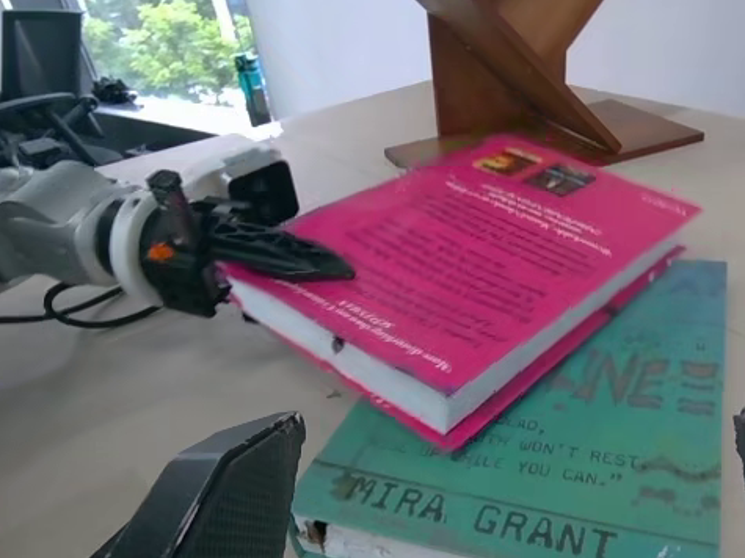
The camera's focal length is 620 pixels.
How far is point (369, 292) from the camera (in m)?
0.29
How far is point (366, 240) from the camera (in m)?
0.33
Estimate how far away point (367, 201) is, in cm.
36.2
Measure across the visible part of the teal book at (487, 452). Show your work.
Actual span ≈ 16.3 cm
Endpoints: (323, 448), (718, 460)
Span in the image = sqrt((718 - 323)^2 + (460 - 448)^2) = 395 px
